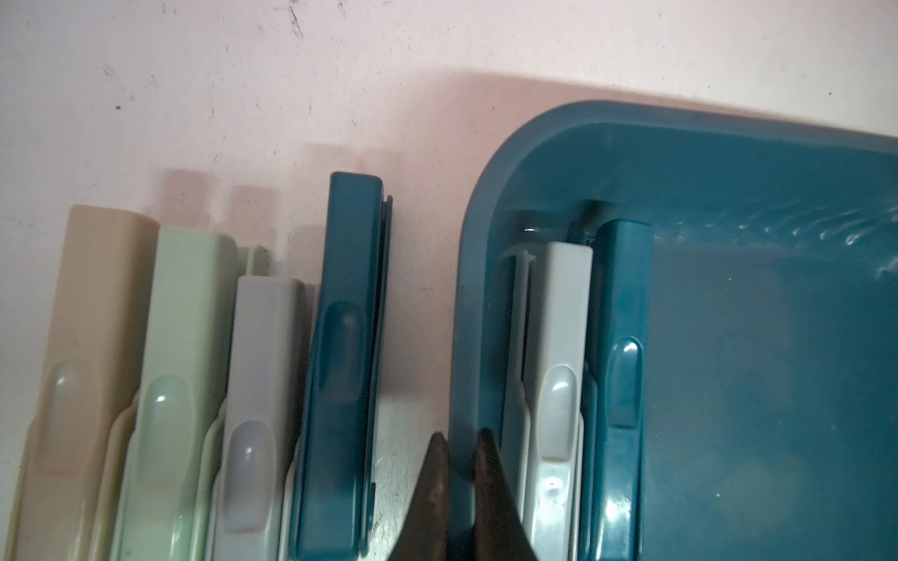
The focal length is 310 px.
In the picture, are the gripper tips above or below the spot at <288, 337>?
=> Below
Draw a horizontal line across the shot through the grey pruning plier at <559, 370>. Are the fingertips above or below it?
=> Below
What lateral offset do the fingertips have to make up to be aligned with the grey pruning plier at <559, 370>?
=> Right 4.6 centimeters
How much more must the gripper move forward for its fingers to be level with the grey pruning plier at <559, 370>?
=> ~3.9 centimeters
